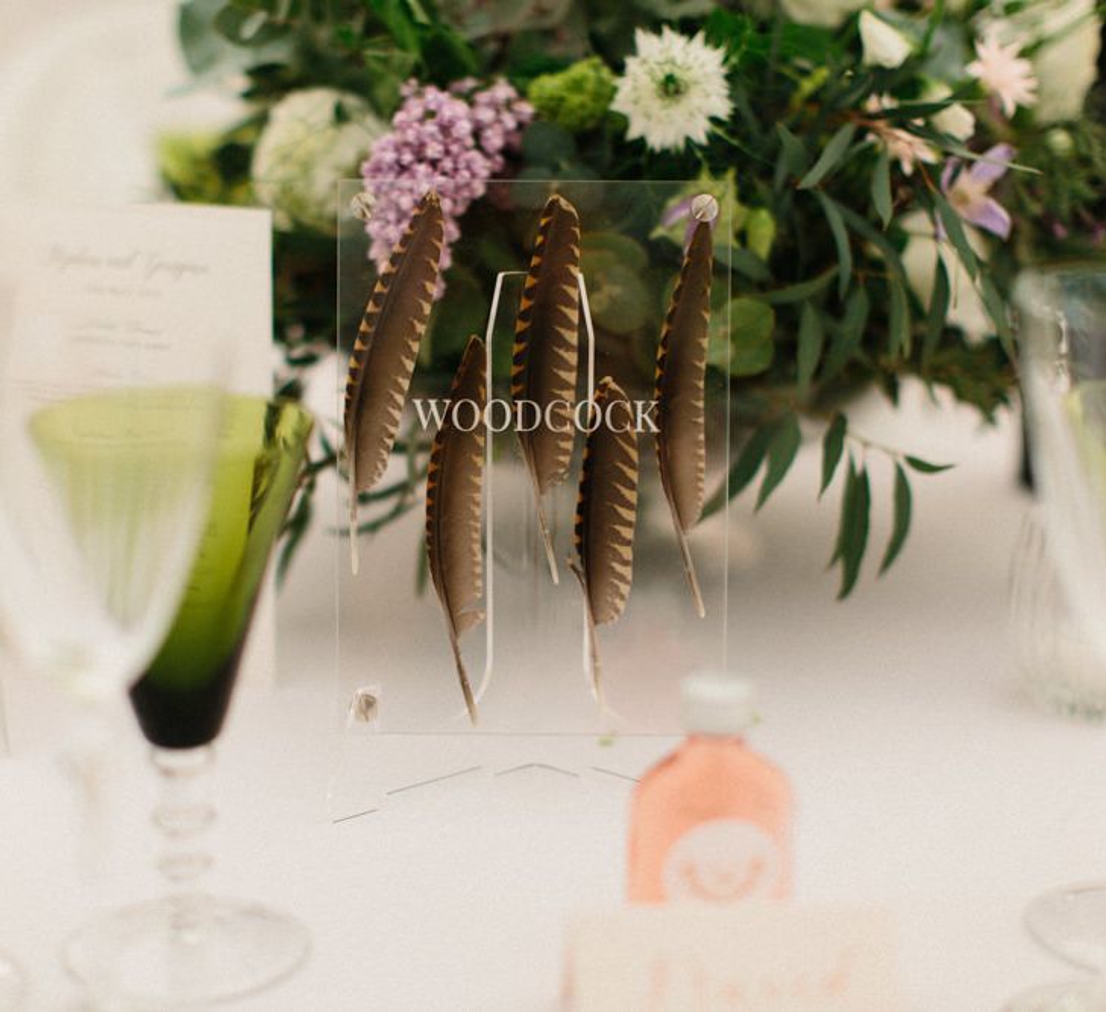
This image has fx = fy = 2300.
Find the distance between the white bottle cap near (716, 703) and the small glass bottle near (712, 807). I need it in centimetres. No need to be exact. Just the number.
3
Tell me the distance from the viewpoint to the pheasant feather near (684, 395). I need it in centimetres. No need to be exact. Just the number.
82
The purple lilac flower near (440, 155) is it farther from camera than the small glass bottle? Yes or no?
Yes.
